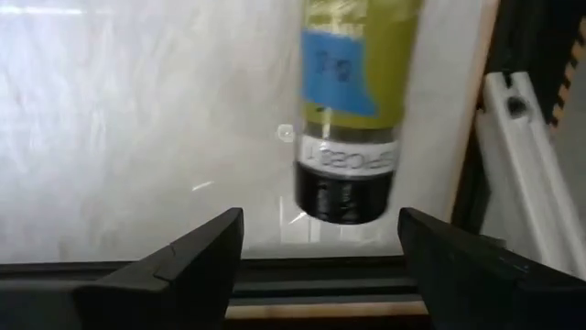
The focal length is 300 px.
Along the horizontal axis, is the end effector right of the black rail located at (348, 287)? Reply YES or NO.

NO

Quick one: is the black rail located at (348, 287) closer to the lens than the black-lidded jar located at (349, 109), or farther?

farther

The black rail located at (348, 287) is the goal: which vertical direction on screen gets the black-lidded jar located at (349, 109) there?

down

